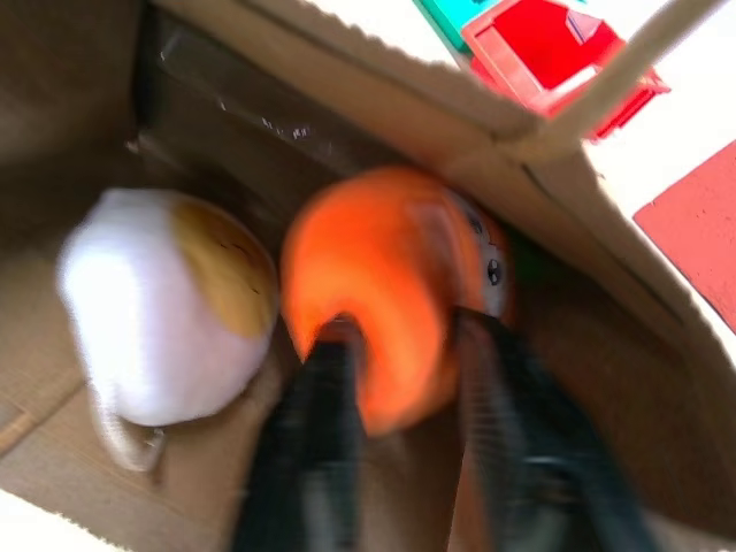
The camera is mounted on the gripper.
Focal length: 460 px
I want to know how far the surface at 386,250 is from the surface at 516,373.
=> ~4.1 cm
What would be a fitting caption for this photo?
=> A gripper reaches into a cardboard box holding two soft-looking toys.
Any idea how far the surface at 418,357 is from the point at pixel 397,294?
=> Around 1.4 cm.
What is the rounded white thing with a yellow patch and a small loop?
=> A plush toy resembling an egg
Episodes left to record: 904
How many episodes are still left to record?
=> There are 904 episodes left to record.
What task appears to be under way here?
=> The gripper seems to be picking up or putting down an orange object in a cardboard box.
